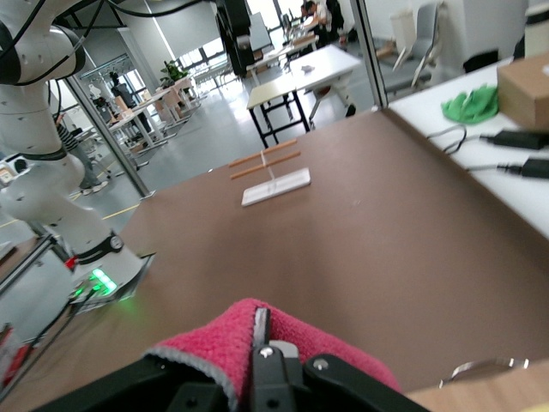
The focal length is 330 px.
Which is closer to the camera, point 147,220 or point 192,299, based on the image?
point 192,299

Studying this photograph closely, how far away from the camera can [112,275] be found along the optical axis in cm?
93.1

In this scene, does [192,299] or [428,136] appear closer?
[192,299]

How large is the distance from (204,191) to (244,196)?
0.890 feet

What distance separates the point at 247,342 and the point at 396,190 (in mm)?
806

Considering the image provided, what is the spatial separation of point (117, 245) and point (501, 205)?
0.963 meters

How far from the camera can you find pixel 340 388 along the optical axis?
0.098 meters

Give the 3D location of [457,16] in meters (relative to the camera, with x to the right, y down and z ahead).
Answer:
(1.298, -1.368, 2.357)

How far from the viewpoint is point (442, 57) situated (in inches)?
107.40

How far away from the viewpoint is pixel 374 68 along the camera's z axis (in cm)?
132.4

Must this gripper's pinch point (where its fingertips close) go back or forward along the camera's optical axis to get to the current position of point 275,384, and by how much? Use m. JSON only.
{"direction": "back", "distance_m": 0.069}

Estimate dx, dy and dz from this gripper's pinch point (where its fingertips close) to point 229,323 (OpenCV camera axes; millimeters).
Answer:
(-8, -13, -31)

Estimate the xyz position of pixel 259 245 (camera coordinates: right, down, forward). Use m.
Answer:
(-0.046, 0.099, 0.884)

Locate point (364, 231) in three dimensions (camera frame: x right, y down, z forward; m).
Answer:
(0.203, 0.055, 0.771)

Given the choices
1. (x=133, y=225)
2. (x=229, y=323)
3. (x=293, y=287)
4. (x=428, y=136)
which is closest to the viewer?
(x=229, y=323)

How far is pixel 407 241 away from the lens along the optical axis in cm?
68.9

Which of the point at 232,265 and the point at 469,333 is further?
the point at 232,265

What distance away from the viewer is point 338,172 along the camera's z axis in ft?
3.470

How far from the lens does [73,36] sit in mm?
725

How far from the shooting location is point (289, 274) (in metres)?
0.744

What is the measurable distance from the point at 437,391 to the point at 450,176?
21.94 inches

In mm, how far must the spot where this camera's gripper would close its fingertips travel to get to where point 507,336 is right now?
461

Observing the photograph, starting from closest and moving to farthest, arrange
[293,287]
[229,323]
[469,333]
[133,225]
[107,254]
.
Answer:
[229,323], [469,333], [293,287], [107,254], [133,225]

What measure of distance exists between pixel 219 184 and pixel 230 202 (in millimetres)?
212

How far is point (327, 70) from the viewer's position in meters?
2.561

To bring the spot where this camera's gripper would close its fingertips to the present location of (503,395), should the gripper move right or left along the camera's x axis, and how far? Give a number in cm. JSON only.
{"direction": "right", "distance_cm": 27.9}

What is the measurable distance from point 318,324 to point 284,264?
0.662ft
